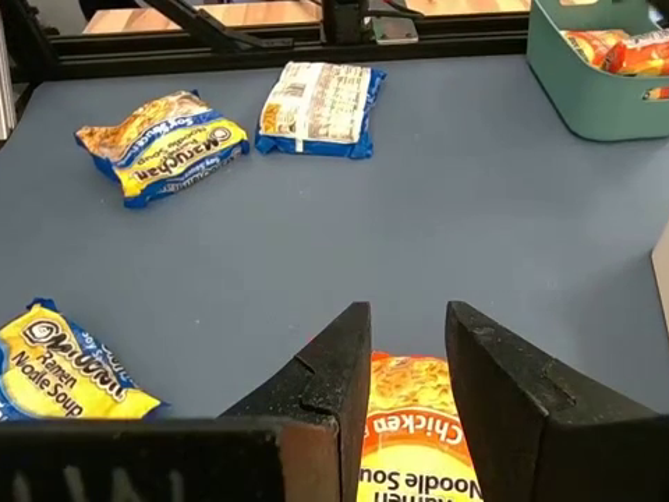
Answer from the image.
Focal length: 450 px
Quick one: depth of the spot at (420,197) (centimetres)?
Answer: Around 39.2 centimetres
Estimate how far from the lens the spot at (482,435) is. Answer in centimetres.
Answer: Around 7.9 centimetres
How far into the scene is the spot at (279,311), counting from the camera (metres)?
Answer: Around 0.331 metres
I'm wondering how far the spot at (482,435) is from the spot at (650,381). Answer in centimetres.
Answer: Around 26.8 centimetres
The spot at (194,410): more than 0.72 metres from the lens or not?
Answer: Nope
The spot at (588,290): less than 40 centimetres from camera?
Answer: Yep
